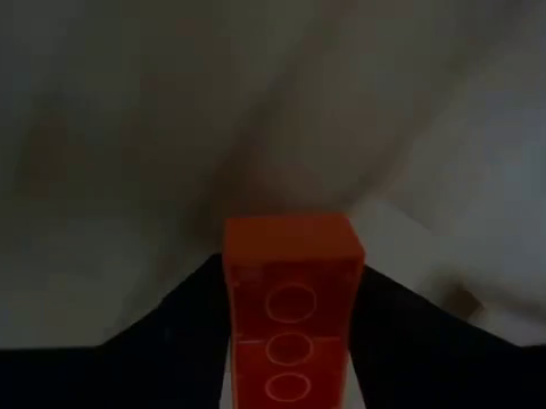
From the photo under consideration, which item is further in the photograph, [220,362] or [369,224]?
[369,224]

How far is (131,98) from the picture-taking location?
8.9cm

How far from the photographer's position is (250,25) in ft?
0.29

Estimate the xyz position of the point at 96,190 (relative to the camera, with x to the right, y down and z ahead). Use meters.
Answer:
(-0.048, -0.004, 0.097)

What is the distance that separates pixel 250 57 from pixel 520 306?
5.68 inches

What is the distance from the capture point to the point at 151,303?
0.380 feet

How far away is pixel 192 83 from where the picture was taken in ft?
0.30

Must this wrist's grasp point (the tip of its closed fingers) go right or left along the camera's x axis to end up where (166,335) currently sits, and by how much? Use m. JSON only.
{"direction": "left", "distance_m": 0.022}

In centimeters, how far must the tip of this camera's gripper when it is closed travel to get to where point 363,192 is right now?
3.3

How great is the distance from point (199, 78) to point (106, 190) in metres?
0.04

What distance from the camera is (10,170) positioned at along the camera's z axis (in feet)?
0.30

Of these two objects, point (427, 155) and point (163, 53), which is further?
point (427, 155)

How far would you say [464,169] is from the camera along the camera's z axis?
119 millimetres

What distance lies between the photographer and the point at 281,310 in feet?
0.29

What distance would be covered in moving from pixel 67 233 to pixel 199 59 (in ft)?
0.20

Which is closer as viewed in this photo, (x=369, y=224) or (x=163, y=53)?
(x=163, y=53)

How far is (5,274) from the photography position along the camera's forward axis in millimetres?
101

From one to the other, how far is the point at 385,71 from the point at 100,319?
0.11m

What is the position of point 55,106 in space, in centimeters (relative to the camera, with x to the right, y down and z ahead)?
(-5.3, -2.4, 8.6)

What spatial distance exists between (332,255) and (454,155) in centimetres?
6.0

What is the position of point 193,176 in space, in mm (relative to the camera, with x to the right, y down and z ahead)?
(-22, -8, 101)

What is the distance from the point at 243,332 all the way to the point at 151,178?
4.7cm

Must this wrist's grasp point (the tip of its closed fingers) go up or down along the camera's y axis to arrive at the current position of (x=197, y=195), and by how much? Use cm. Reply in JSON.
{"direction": "up", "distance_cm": 2.2}

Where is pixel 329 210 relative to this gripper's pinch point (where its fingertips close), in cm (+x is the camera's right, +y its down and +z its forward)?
(1.3, -1.7, 0.6)

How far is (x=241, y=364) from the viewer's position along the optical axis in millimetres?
94
